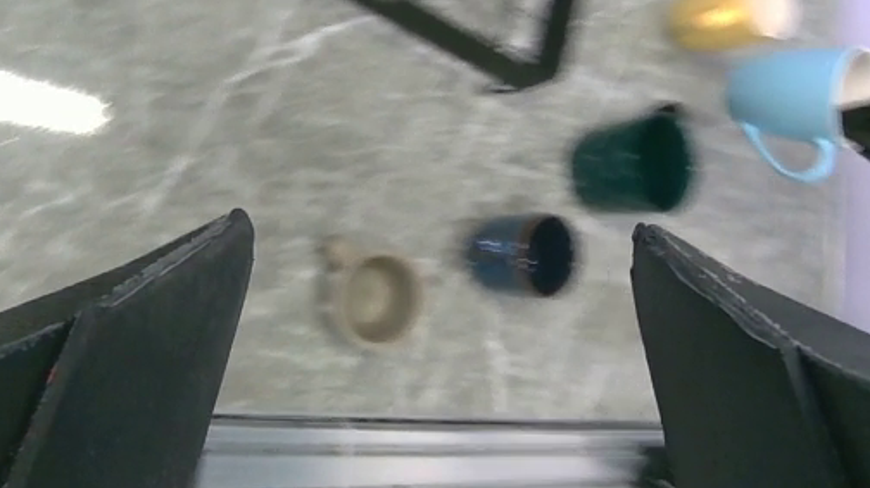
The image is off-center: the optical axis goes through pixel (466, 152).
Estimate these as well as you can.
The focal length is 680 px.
### Give the glossy light blue mug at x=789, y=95's coordinates in the camera frame, in mm, with axes x right, y down, z forward.
[268, -47, 559]

